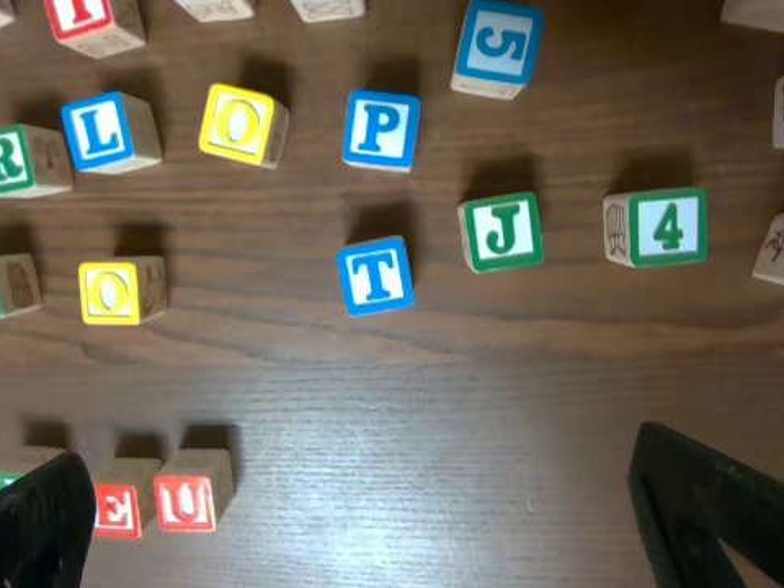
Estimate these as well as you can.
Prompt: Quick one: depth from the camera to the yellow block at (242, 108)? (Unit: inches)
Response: 9.1 in

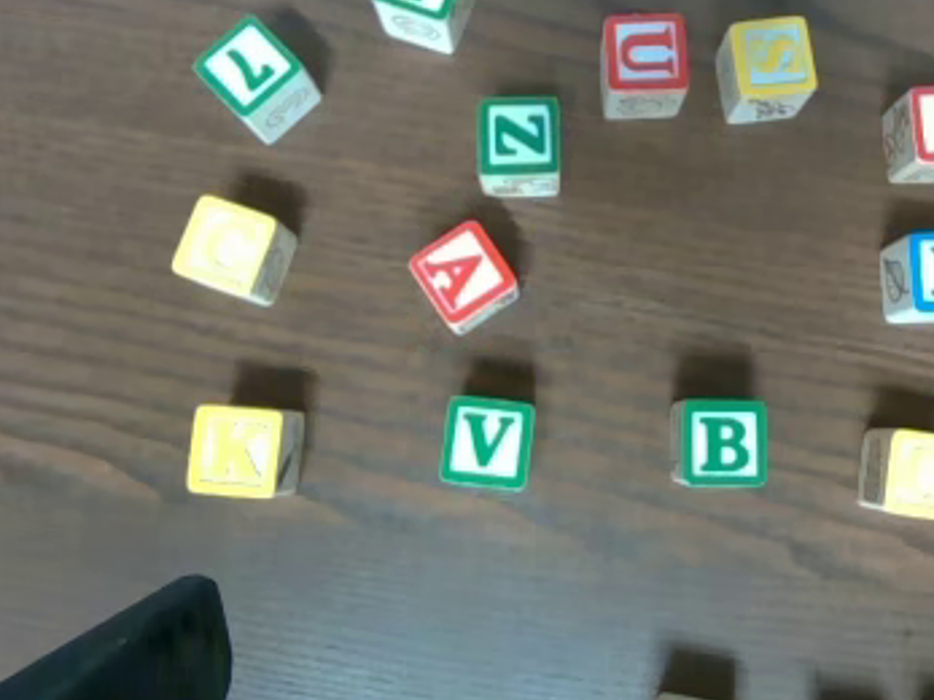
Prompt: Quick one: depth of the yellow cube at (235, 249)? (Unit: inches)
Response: 12.2 in

